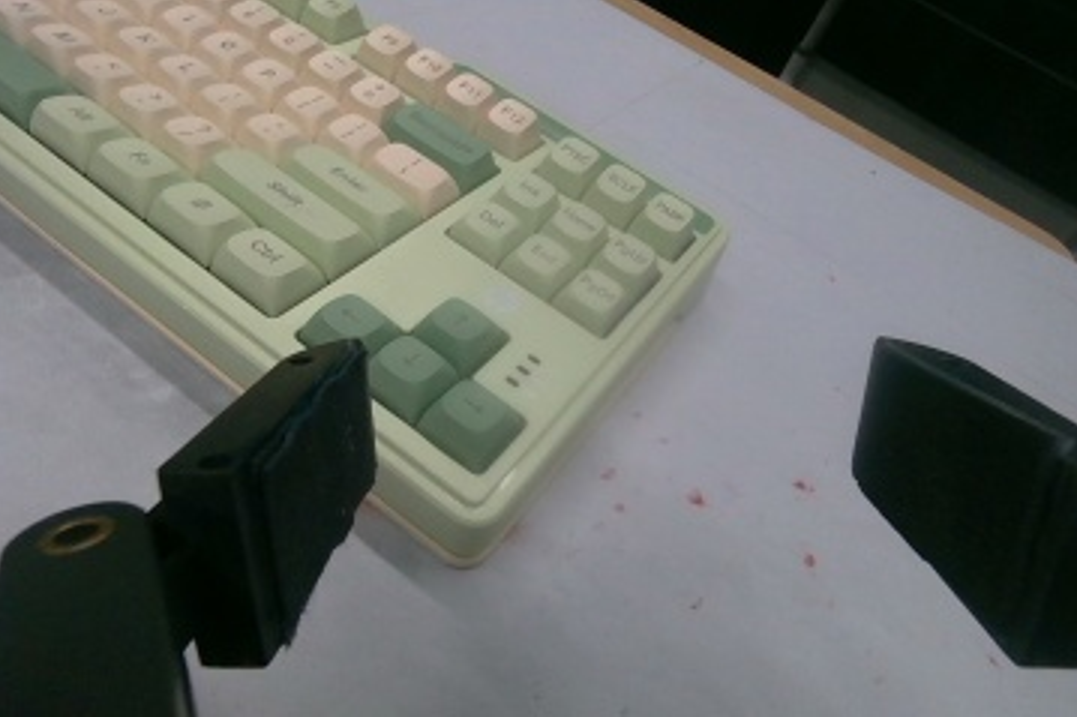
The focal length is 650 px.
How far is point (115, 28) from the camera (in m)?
0.205
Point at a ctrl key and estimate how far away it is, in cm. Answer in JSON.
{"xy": [262, 265], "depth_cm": 16.0}
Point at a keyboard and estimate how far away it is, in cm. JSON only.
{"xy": [304, 184], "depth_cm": 18.8}
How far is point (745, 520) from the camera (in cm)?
19.1
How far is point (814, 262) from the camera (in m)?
0.300
